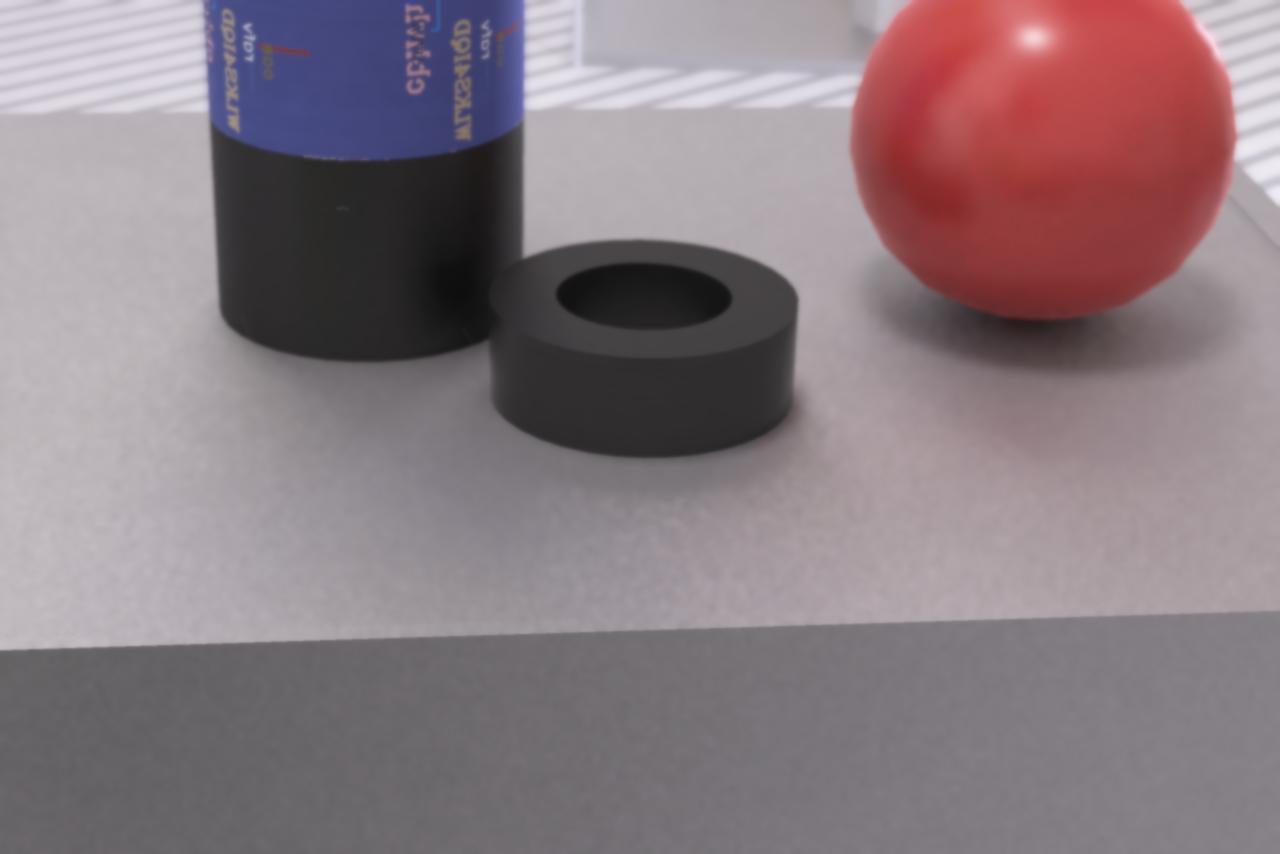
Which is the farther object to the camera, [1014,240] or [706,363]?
[1014,240]

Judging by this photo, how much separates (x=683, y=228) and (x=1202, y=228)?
0.378 ft

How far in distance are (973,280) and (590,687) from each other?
0.433 feet

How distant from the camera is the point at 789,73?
2.417 m

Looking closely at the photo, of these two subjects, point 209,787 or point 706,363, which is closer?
point 209,787

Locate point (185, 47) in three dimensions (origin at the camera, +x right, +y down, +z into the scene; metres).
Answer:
(-0.456, -0.381, 2.443)

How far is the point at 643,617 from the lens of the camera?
0.373 m

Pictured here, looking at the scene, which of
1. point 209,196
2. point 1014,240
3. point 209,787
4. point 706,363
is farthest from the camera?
point 209,196

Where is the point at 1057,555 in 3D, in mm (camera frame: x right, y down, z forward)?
(68, 21, 394)

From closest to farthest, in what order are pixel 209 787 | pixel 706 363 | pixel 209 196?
pixel 209 787 < pixel 706 363 < pixel 209 196

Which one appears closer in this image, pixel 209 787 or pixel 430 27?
pixel 209 787

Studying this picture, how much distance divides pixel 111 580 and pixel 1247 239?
10.55 inches

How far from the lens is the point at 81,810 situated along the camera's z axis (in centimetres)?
37.3

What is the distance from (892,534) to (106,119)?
263 mm

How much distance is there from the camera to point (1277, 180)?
216.7 cm

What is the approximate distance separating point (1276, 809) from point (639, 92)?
1.993 m

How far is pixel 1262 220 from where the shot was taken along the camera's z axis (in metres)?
0.536

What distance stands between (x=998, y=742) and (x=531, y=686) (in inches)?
2.96

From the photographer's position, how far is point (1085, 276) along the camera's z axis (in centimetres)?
45.5

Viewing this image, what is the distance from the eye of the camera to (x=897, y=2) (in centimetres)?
250.3

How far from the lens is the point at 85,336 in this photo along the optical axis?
0.464m

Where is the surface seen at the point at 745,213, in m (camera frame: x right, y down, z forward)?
(0.023, -0.047, 0.533)

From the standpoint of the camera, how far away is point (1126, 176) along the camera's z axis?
44.3 cm
